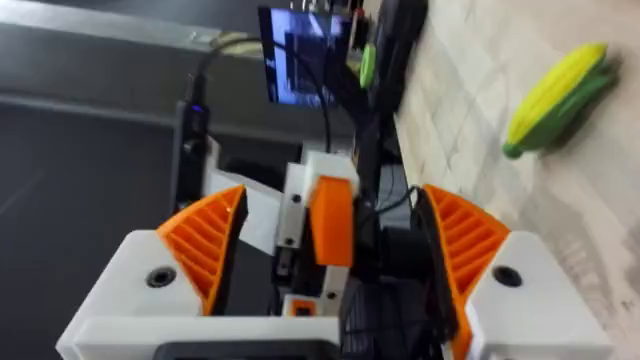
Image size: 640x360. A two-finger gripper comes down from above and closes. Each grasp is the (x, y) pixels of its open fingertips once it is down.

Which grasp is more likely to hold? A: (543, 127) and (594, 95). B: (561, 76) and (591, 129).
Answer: B

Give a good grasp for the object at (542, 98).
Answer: [[584, 41], [622, 103]]

